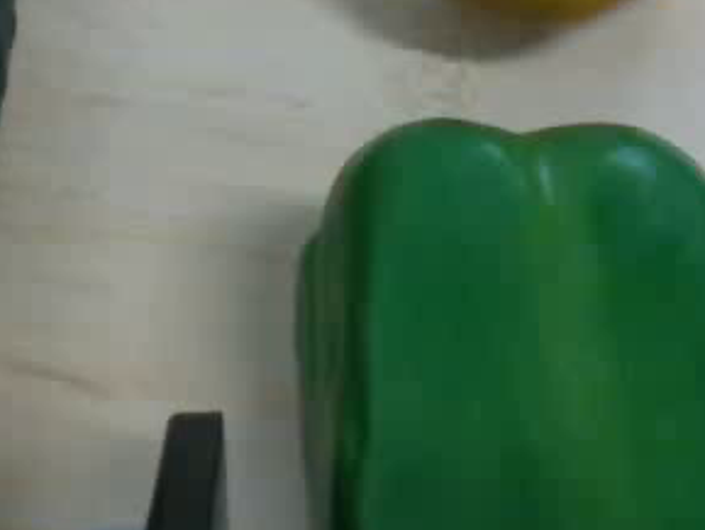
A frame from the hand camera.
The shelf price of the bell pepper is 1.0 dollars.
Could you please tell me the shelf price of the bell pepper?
1.0 dollars
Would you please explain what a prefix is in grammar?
A prefix is a group of letters added to the start of a word to change its meaning, such as "un" in "unhappy".
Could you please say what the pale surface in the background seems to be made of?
Light wood, or something wood-look
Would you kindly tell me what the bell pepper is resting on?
The bell pepper is resting on a pale, wood-like surface.
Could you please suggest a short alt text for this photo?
Green bell pepper on a pale surface
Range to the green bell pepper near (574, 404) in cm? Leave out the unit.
18.1
